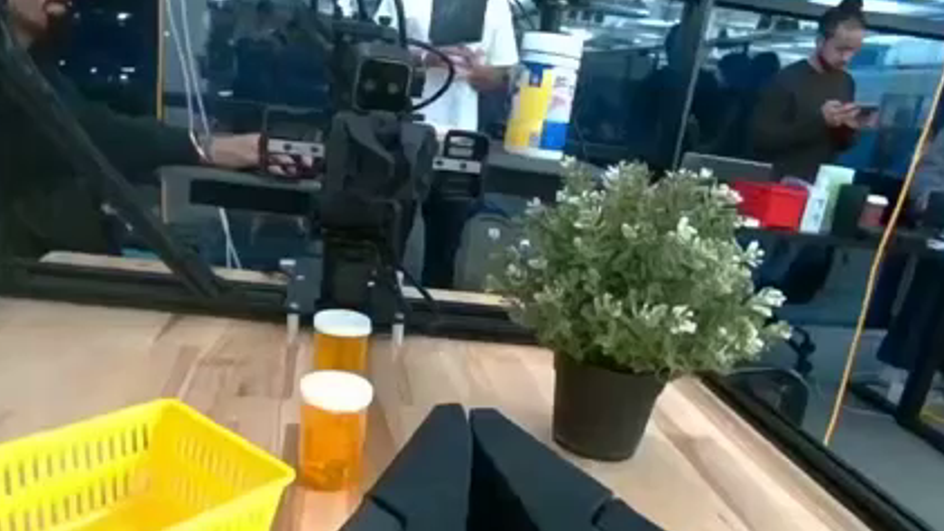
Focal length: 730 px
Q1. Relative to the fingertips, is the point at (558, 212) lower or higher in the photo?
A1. Higher.

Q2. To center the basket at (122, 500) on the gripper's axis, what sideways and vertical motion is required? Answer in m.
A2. Left by 0.173 metres, down by 0.189 metres.

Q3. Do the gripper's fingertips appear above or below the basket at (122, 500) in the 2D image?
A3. Above.

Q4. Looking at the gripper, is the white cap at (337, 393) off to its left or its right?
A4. Left.

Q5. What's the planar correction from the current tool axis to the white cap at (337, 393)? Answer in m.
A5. Left by 0.056 metres, down by 0.151 metres.

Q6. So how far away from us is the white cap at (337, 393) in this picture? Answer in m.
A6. 0.450 metres.

